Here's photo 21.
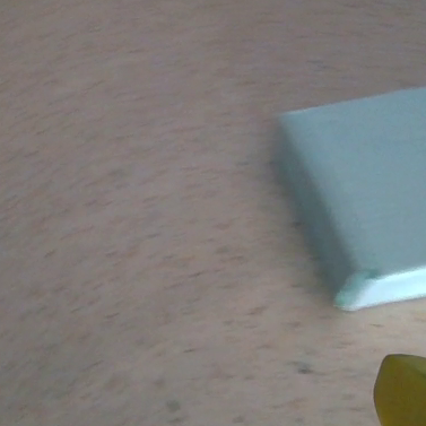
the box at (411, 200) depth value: 203 millimeters
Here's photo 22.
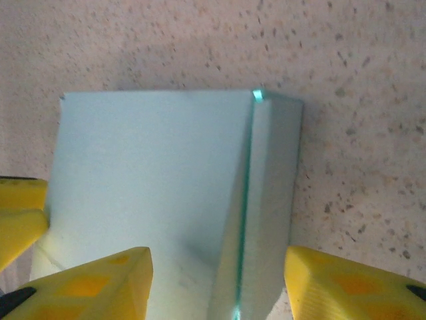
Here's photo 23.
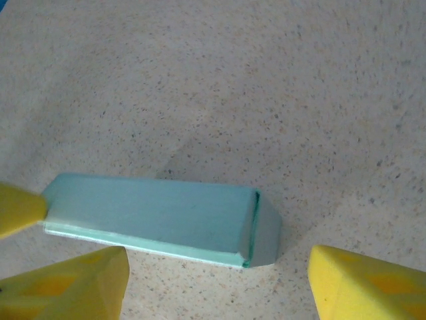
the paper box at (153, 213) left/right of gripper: Left
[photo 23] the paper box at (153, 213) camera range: 144 millimeters
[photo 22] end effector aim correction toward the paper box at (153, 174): 29 millimeters left; 15 millimeters up
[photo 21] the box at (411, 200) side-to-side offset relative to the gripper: 118 millimeters right
